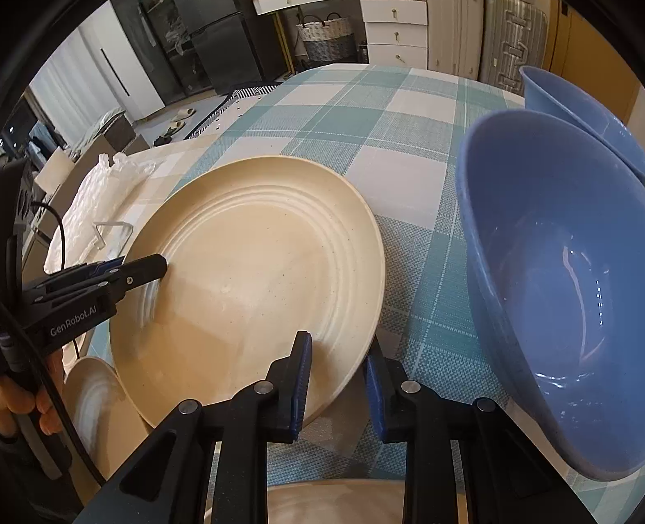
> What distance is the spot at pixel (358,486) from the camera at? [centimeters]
About 7.7 cm from the camera.
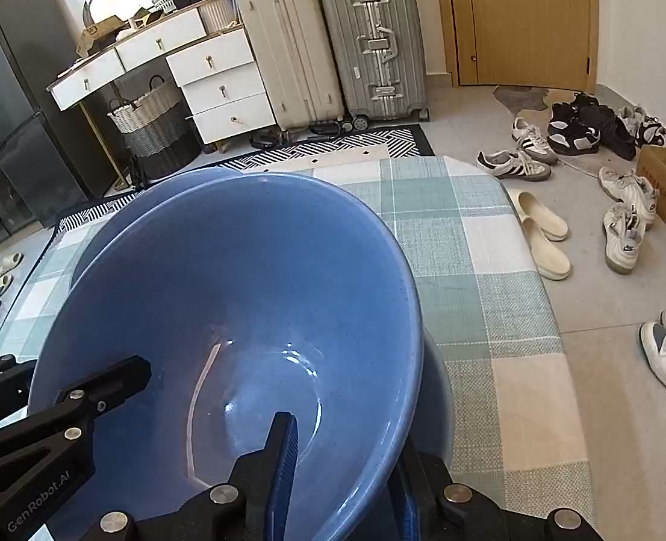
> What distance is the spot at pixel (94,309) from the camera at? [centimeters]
About 16.0 cm from the camera.
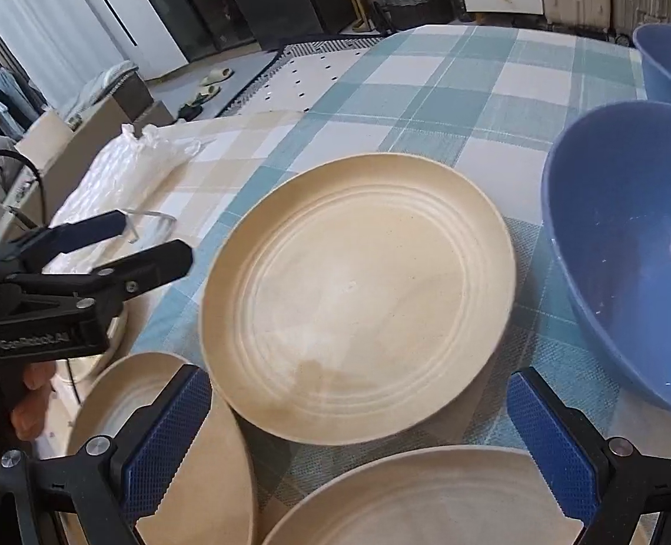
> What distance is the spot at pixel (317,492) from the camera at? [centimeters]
About 14.9 cm from the camera.
